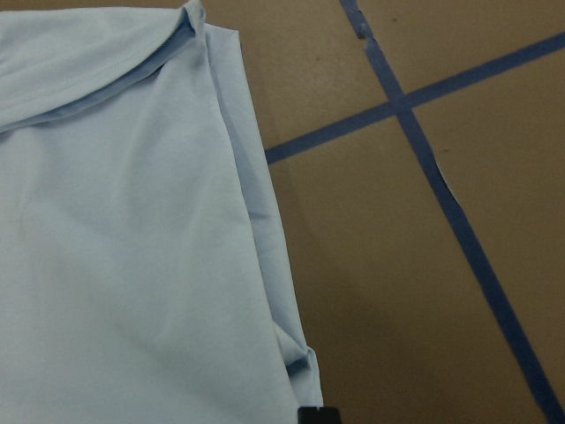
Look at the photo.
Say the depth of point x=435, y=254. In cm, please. 22.3 centimetres or so.
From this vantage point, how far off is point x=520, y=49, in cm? I'd estimate 24.7 centimetres.
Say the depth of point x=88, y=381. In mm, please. It's about 226 millimetres away.
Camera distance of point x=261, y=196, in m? Depth: 0.242 metres.
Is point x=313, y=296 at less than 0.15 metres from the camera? no
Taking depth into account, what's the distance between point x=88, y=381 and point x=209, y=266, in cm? About 9.2 centimetres, straight-line.
